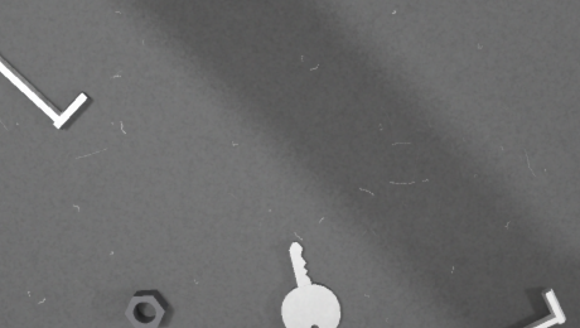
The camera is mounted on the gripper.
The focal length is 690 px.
**what's the real distance the spot at [208, 93] to the nut @ [139, 317]
a) 19 centimetres b) 6 centimetres c) 11 centimetres d) 3 centimetres**
c) 11 centimetres

**From where this photo was taken, how far away is the nut @ [139, 317]?
a) 33 centimetres b) 15 centimetres c) 7 centimetres**
a) 33 centimetres

**Tell me the distance from the camera to the spot at [68, 53].
a) 48 centimetres b) 75 centimetres c) 31 centimetres**
c) 31 centimetres

**Tell me the distance from the camera to the spot at [208, 93].
a) 10 centimetres b) 31 centimetres c) 18 centimetres d) 55 centimetres**
b) 31 centimetres

